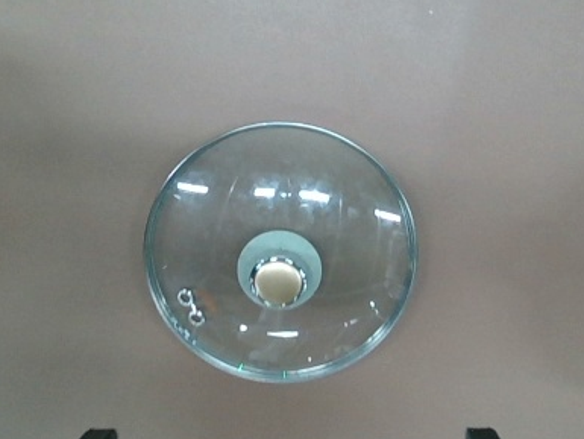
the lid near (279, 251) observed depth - 48.3 cm
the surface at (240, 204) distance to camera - 51.5 cm
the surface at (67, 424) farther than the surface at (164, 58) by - 8.6 cm
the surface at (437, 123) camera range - 49.4 cm
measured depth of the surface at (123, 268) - 53.1 cm
